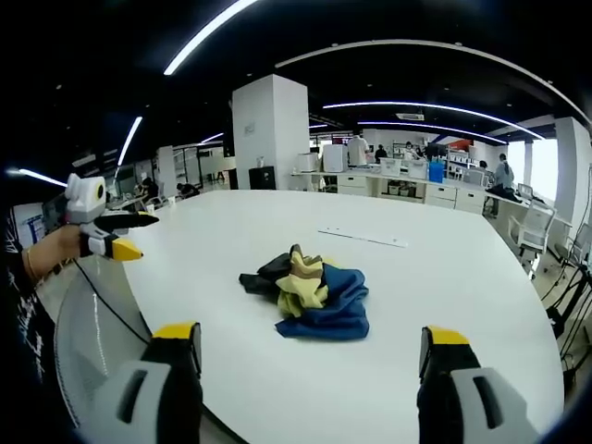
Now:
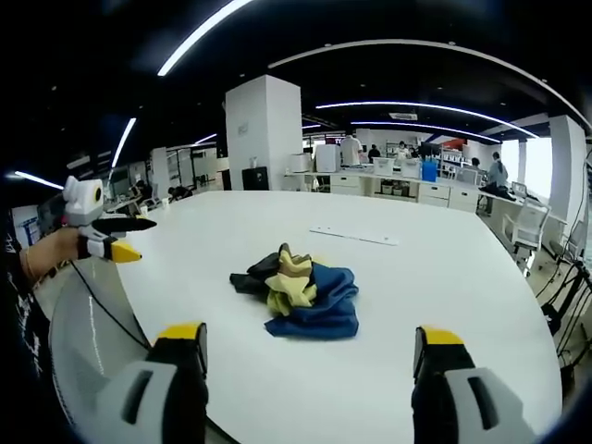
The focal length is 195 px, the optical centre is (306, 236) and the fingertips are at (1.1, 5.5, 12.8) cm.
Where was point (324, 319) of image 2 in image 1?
[335, 321]
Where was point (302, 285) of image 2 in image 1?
[314, 286]
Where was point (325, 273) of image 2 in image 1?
[337, 274]
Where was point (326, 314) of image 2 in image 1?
[337, 316]
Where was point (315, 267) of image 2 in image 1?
[327, 269]
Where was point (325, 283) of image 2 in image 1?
[336, 284]
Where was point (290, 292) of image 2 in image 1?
[302, 294]
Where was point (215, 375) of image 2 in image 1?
[221, 375]
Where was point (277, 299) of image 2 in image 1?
[288, 300]
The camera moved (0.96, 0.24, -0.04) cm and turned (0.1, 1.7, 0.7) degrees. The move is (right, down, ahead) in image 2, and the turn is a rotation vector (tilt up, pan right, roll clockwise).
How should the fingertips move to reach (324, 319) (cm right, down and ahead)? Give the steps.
In image 1: (335, 321)
Lens distortion: small
Corrected for the turn = (335, 321) rotated by (-0.1, -1.7, -0.7) degrees = (330, 321)
Parallax in x = 330 - 324 = 6 px, too small to triangulate
Depth: about 27.8 cm
Right of the camera: about 2.6 cm
Down from the camera: about 12.7 cm
From the fingertips = (right, down, depth) - fingertips = (2.6, 12.7, 27.8) - (1.1, 5.5, 12.8) = (1.5, 7.2, 15.0) cm
Is that point where the fingertips would close? no
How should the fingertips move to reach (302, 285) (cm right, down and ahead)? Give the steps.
In image 1: (314, 286)
Lens distortion: small
Corrected for the turn = (314, 286) rotated by (-0.1, -1.7, -0.7) degrees = (309, 286)
Parallax in x = 309 - 302 = 7 px, too small to triangulate
Depth: about 29.9 cm
Right of the camera: about -0.6 cm
Down from the camera: about 7.7 cm
From the fingertips = (right, down, depth) - fingertips = (-0.6, 7.7, 29.9) - (1.1, 5.5, 12.8) = (-1.7, 2.2, 17.1) cm
Is that point where the fingertips would close? no
